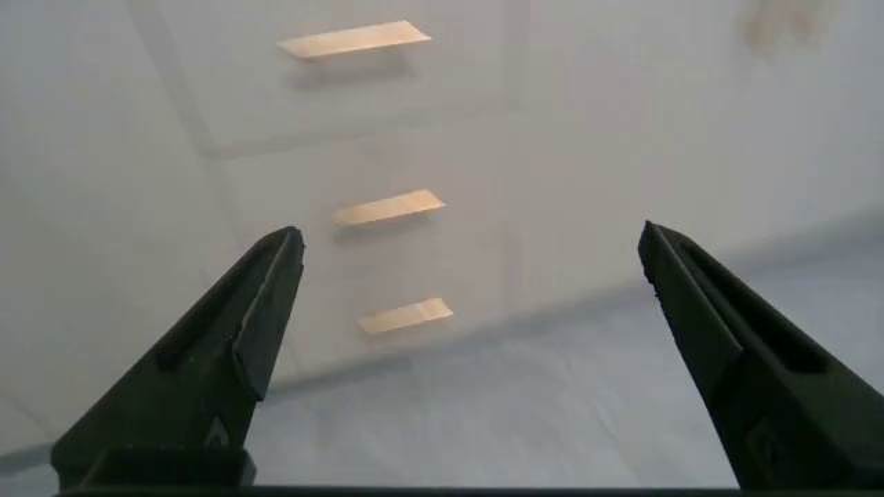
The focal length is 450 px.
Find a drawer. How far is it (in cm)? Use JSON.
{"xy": [268, 95], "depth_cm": 55.9}
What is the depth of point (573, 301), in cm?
103.0
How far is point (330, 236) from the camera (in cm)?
71.4
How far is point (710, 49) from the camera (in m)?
0.71
